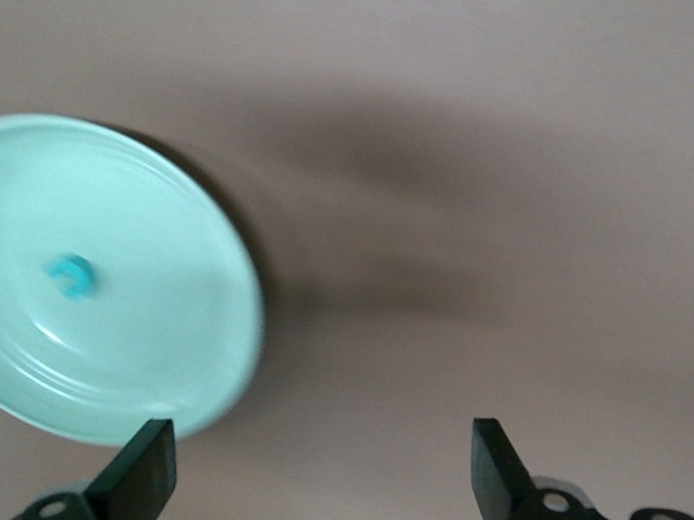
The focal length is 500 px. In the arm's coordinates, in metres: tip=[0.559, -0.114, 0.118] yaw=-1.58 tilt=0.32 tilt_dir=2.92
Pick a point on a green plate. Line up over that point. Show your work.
Green plate: at (17, 363)
Where the gripper would land: (353, 264)
Gap right in the image ≈ -0.204 m
Gap up in the image ≈ -0.064 m
Image right, in the arm's axes = (cos(yaw), sin(yaw)) = (cos(-1.58), sin(-1.58)) = (-0.009, -1.000)
Image up, in the arm's axes = (-sin(yaw), cos(yaw)) = (1.000, -0.009)
Move = gap right × image right + gap up × image up = -0.204 × (-0.009, -1.000) + (-0.064) × (1.000, -0.009) = (-0.062, 0.205) m
Target = tip + move = (0.559, -0.114) + (-0.062, 0.205) = (0.497, 0.091) m
Length of the move = √((-0.062)² + 0.205²) = 0.214 m
Lined up already (within 0.02 m)? 0.214 ≥ 0.02, so no
